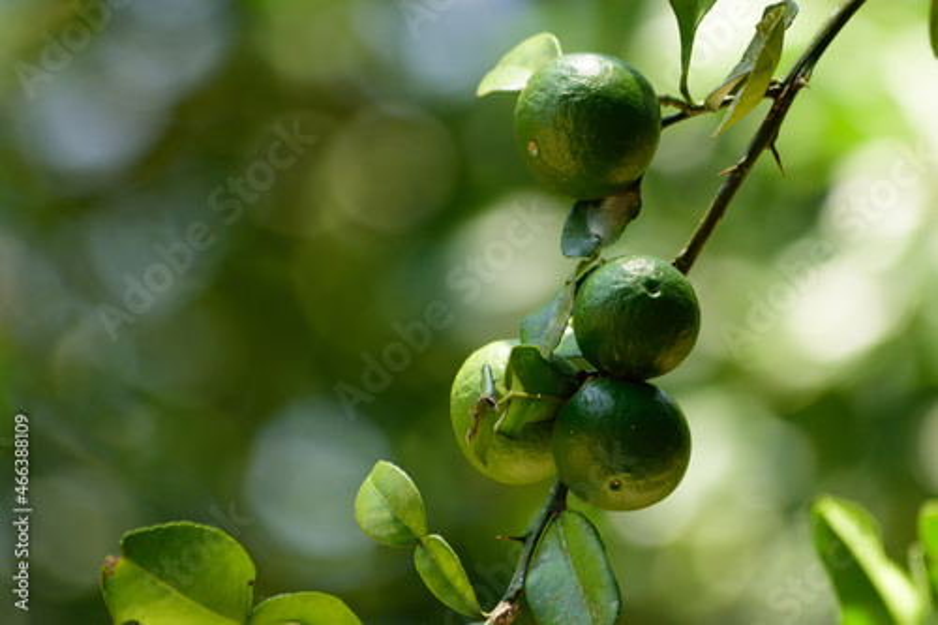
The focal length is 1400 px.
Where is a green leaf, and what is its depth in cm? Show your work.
Pixel: (862, 567)
Endpoints: (818, 500), (899, 624)
Apparent size = √((899 - 818)² + (624 - 500)²) = 148 px
Real size ≈ 4.1 cm
Distance from the camera = focal length · real size / apparent size = 1400 · 4.1 / 148 = 38.8 cm
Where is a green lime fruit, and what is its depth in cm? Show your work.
Pixel: (588, 124)
Endpoints: (514, 121), (659, 130)
Apparent size = √((659 - 514)² + (130 - 121)²) = 145 px
Real size ≈ 4.3 cm
Distance from the camera = focal length · real size / apparent size = 1400 · 4.3 / 145 = 41.5 cm
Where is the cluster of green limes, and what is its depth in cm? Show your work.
Pixel: (608, 314)
Endpoints: (586, 498), (597, 55)
Apparent size = √((597 - 586)² + (498 - 55)²) = 443 px
Real size ≈ 12.7 cm
Distance from the camera = focal length · real size / apparent size = 1400 · 12.7 / 443 = 40.1 cm
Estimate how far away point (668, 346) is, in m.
0.40
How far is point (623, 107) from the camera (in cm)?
41.0
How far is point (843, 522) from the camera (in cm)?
39.8
